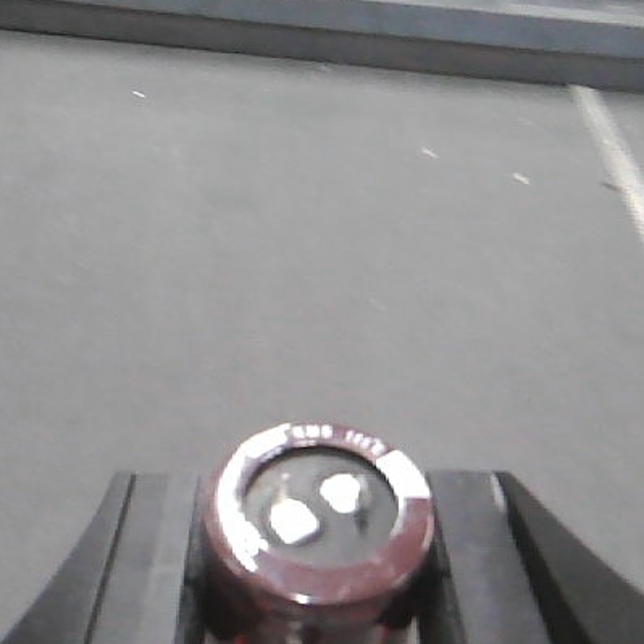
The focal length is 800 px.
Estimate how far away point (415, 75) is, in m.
0.949
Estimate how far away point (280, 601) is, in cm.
9.5
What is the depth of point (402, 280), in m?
0.666
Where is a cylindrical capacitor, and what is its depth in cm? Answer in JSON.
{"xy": [320, 510], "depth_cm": 10.4}
